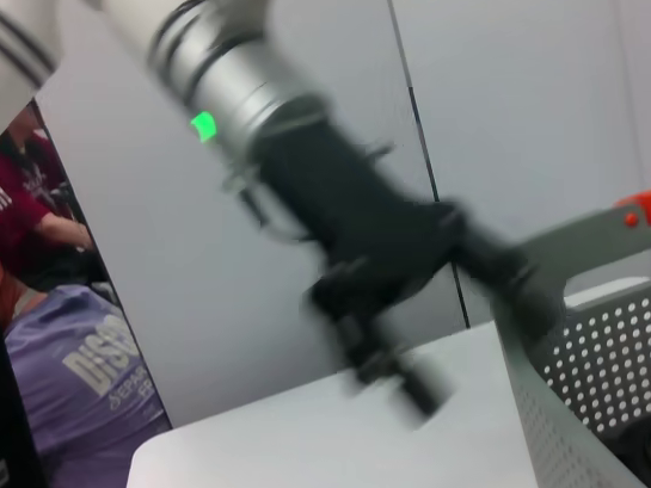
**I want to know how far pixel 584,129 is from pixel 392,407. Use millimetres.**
378

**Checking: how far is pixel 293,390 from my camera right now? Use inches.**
32

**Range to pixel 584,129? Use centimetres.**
81

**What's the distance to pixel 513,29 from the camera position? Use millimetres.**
770

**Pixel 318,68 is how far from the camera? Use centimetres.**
78

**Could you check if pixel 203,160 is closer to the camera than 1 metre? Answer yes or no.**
yes

